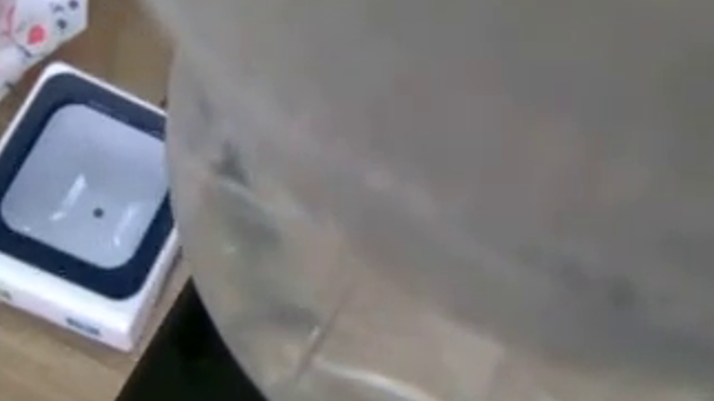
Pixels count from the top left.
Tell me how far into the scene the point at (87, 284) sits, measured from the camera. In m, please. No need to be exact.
0.37 metres
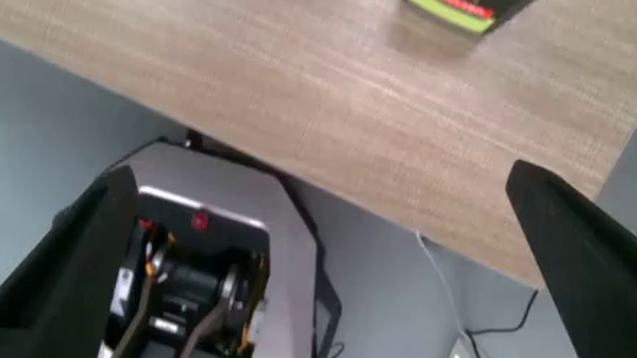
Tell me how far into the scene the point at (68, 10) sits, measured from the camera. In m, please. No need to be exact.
0.33 metres
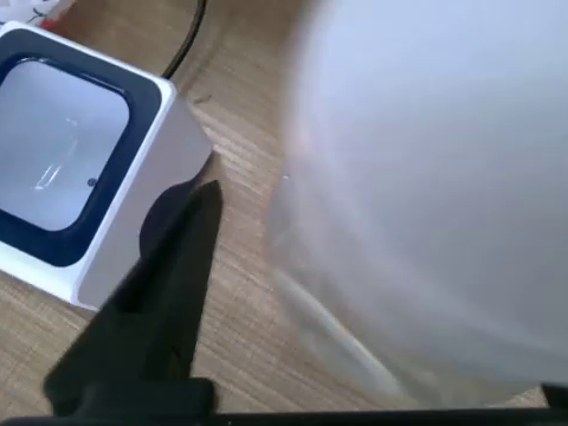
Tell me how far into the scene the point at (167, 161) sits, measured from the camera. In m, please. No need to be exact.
0.19 metres
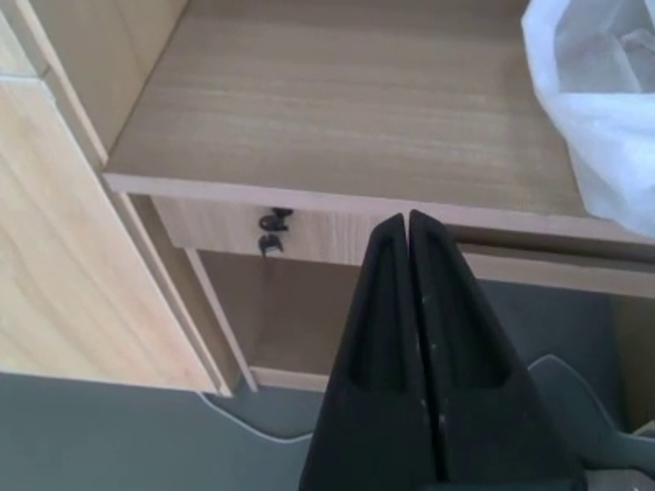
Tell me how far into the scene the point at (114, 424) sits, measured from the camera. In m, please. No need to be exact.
1.04 metres
